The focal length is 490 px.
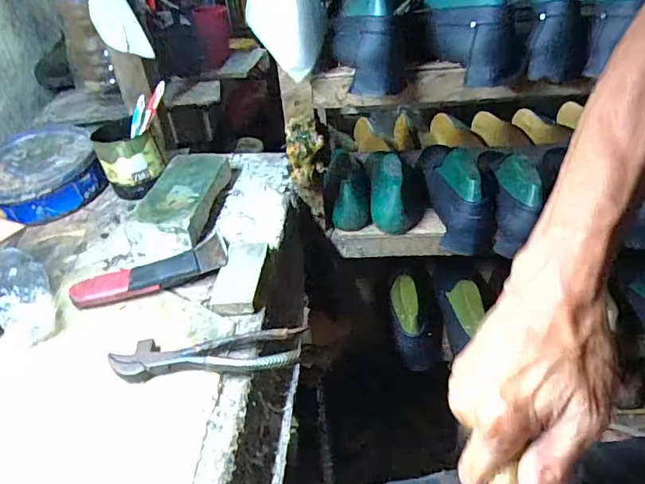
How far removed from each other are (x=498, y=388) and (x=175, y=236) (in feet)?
1.459

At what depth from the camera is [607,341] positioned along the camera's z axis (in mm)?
278

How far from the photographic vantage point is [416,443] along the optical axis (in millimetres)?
979

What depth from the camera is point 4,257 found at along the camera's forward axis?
2.022 feet

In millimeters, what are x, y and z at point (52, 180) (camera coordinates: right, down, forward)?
(-384, -88, 695)

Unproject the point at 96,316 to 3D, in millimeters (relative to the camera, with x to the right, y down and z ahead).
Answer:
(-254, 84, 549)

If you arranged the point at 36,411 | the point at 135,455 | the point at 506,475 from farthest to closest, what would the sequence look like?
the point at 36,411, the point at 135,455, the point at 506,475

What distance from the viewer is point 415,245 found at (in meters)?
0.771

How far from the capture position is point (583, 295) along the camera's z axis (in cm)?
28.9

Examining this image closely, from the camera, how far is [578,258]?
0.974 feet

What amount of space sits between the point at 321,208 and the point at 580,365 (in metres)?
0.516

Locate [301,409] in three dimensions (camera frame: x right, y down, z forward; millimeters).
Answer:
(-45, 356, 1038)

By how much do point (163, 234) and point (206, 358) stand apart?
21.2 cm

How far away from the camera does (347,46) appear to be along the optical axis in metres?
0.605

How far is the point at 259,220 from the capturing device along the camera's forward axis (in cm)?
66.7

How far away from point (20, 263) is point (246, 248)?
0.290 m

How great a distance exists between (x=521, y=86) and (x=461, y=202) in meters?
0.191

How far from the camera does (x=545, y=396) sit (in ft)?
0.870

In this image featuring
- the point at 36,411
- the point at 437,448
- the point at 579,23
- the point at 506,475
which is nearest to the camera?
the point at 506,475

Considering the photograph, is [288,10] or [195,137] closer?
[288,10]

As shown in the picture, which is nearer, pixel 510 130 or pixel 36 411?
pixel 36 411

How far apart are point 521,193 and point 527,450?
0.475 m

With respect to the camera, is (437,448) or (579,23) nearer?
(579,23)
